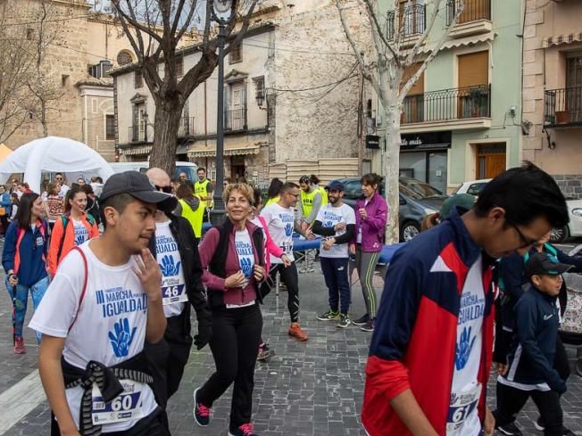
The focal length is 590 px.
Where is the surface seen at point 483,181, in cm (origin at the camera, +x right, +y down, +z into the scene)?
(600, -114, 1927)

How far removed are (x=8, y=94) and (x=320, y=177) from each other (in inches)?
657

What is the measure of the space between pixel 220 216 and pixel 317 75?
72.4 feet

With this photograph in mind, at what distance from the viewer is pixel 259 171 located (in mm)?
29363

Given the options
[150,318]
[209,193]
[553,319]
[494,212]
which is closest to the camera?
[494,212]

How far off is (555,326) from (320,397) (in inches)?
84.3

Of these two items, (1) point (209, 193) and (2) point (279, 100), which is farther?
(2) point (279, 100)

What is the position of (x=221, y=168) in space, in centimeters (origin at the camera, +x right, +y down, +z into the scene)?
(-123, -87, 1043)

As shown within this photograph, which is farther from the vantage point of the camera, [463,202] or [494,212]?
[463,202]

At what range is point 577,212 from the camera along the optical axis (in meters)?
16.3

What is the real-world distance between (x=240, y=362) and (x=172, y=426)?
2.69ft

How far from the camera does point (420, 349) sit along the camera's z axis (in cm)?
211

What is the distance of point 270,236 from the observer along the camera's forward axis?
21.5 ft

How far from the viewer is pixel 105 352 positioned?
2.35 meters

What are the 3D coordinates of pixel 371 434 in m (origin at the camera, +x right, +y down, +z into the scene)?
(0.31, 0.83, 2.29)

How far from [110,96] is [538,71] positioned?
3054 cm

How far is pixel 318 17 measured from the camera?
30.0 meters

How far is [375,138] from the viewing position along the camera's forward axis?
865 inches

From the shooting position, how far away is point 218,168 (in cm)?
1034

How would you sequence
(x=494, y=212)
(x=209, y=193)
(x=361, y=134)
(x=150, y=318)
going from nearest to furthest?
(x=494, y=212) → (x=150, y=318) → (x=209, y=193) → (x=361, y=134)

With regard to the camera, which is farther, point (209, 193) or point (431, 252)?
point (209, 193)

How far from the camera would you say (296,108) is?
29395 millimetres

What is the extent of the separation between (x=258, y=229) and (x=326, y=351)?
8.49 feet
